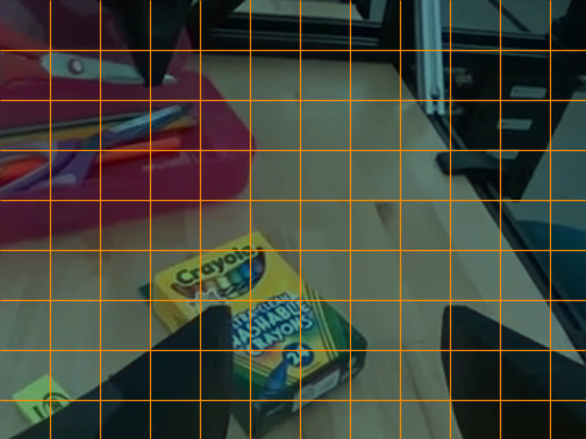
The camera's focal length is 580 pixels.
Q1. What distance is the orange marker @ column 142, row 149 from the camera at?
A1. approximately 43.3 centimeters

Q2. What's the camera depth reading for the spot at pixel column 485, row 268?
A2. approximately 39.6 centimeters

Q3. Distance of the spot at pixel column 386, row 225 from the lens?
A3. approximately 41.7 centimeters

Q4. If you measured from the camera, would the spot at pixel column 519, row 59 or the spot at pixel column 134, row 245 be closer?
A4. the spot at pixel column 134, row 245

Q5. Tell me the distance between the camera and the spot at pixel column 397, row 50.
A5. approximately 62.9 centimeters

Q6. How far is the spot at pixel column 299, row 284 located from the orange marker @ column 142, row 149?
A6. approximately 18.3 centimeters

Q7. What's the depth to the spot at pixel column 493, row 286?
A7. approximately 38.2 centimeters

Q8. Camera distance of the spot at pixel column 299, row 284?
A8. approximately 32.4 centimeters

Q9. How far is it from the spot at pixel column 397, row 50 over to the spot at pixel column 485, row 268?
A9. approximately 31.8 centimeters

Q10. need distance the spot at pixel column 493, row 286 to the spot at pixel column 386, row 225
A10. approximately 8.4 centimeters

